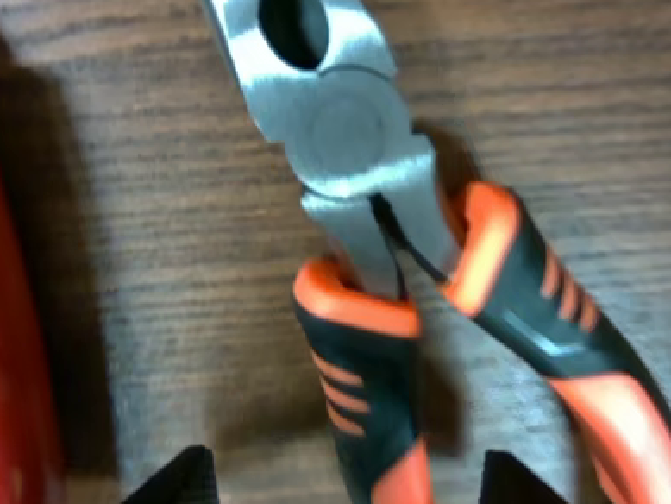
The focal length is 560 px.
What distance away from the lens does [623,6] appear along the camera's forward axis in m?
0.080

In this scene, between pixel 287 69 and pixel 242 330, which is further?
pixel 242 330

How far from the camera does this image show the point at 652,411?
82 millimetres

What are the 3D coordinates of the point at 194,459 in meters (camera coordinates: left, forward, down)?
(0.021, 0.084, 0.031)

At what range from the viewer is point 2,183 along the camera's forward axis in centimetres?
7.8

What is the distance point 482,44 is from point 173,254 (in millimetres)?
56

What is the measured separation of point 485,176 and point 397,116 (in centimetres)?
2.3

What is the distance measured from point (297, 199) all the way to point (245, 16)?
0.091 ft

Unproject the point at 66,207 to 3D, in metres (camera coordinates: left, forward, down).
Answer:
(0.040, 0.084, -0.006)

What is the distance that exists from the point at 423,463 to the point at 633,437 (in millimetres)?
32

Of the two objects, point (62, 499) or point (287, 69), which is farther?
point (62, 499)

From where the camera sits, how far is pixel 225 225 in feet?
0.283

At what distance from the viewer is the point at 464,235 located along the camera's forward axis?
0.250 feet

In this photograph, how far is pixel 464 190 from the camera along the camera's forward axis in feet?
0.265

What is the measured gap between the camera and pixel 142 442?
0.097 meters

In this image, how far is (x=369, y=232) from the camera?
0.074 metres

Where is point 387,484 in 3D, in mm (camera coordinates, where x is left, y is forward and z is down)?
(-8, 82, 35)

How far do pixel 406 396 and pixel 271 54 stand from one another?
0.160 feet

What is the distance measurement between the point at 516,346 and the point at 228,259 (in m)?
0.045

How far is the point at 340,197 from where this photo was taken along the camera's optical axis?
2.87 inches
